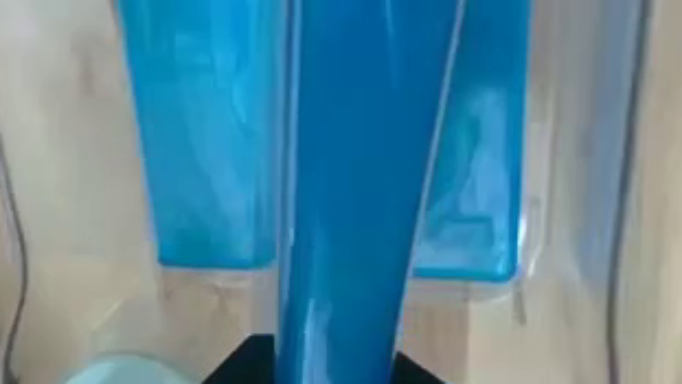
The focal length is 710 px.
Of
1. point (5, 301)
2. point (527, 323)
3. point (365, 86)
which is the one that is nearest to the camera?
point (365, 86)

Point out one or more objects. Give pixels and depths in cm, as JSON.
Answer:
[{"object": "blue case", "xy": [200, 84], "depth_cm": 25.2}]

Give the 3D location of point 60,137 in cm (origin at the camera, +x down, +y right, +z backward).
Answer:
(-2.3, -11.7, -28.6)

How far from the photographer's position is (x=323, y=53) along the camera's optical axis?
5.7 centimetres

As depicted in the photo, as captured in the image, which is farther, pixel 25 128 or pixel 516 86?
pixel 25 128

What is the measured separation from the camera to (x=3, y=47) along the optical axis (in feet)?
0.91

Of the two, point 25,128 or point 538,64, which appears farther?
point 25,128

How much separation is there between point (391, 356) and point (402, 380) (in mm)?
16

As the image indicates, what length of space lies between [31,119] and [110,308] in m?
0.09

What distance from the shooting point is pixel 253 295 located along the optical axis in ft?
0.97

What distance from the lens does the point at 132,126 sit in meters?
0.28

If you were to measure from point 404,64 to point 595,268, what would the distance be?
22.4 centimetres

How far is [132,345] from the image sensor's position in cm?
31.6

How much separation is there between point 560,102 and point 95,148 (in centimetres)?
17.7

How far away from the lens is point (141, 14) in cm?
24.8

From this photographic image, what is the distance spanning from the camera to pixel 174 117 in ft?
0.85

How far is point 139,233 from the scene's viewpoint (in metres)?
0.29

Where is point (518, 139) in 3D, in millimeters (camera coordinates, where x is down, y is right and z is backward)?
(-17, 57, -244)
